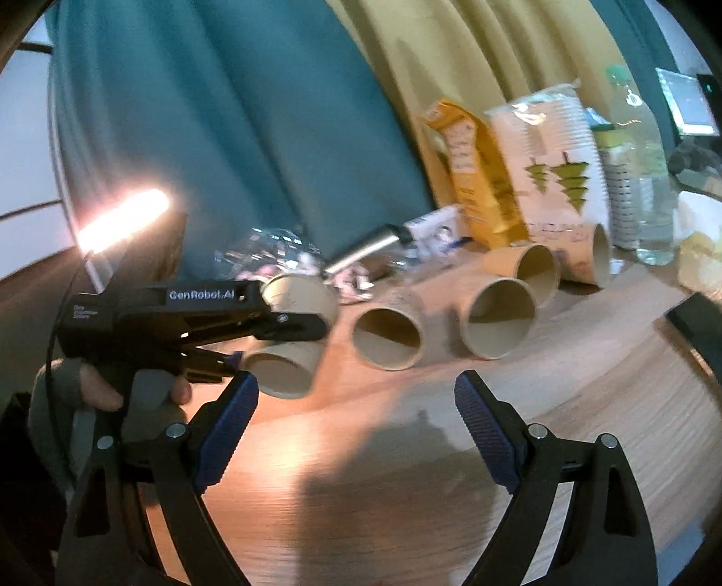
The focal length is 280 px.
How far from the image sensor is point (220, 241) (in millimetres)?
549

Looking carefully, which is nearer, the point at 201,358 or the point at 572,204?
the point at 201,358

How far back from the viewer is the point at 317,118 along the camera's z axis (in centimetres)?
44.4

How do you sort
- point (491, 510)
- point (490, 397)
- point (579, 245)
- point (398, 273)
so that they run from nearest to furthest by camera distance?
point (490, 397)
point (491, 510)
point (579, 245)
point (398, 273)

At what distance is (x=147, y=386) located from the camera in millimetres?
117

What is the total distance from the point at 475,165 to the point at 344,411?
0.375 m

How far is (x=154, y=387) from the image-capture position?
0.122m

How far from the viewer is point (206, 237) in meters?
0.543

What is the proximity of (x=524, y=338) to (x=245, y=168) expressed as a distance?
0.580 m

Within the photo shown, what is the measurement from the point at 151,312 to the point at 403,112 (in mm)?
546

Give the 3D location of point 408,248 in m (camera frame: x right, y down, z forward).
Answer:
(0.078, -0.072, 0.449)

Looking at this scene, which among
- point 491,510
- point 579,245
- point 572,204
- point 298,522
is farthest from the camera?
point 572,204

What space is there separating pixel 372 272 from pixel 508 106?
1.180 ft

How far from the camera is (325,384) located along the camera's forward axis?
305 millimetres

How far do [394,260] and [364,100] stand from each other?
321mm

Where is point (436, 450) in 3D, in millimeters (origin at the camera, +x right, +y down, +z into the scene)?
(55, 115, 177)

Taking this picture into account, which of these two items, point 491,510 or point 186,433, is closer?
point 186,433

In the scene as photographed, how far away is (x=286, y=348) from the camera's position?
165 millimetres

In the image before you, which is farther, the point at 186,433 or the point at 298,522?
the point at 298,522

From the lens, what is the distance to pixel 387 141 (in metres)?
0.481

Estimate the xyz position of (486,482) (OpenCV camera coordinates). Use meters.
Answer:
(0.081, 0.120, 0.136)

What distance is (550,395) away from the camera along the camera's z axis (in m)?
0.168

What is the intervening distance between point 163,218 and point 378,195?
42.5 cm
